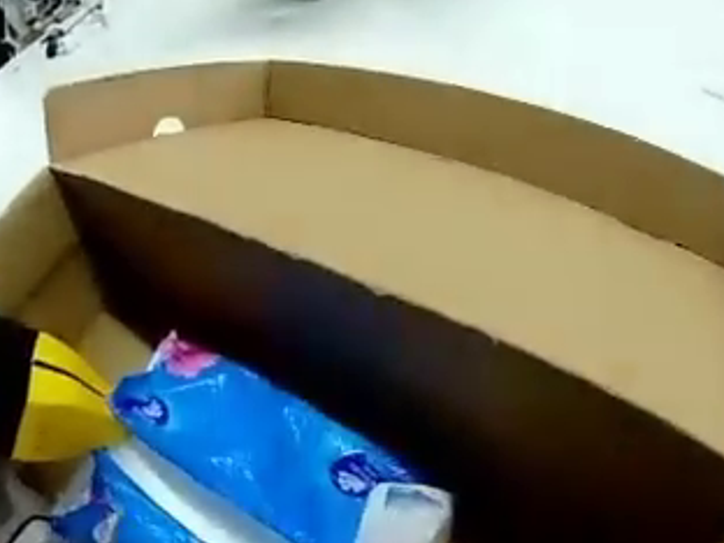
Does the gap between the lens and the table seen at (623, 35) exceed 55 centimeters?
No
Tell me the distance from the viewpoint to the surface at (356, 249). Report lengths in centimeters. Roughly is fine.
13
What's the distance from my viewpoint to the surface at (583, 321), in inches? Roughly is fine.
4
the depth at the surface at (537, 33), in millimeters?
379
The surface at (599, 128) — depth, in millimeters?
200
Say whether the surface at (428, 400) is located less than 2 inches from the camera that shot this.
No
